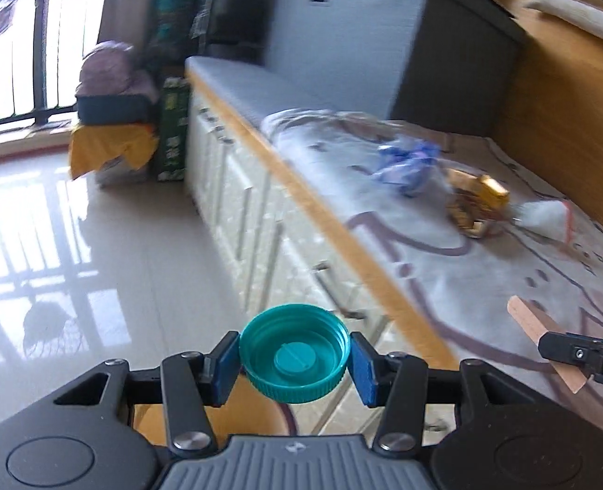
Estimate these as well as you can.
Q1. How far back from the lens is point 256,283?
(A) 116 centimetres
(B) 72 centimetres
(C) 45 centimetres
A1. (B)

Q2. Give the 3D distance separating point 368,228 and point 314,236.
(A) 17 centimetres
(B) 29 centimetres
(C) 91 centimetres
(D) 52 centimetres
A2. (A)

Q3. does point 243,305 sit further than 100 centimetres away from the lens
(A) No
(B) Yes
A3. (A)

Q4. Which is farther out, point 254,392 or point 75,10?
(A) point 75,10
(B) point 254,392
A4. (A)

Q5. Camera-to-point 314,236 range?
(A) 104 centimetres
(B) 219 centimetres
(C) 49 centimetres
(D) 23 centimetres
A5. (C)

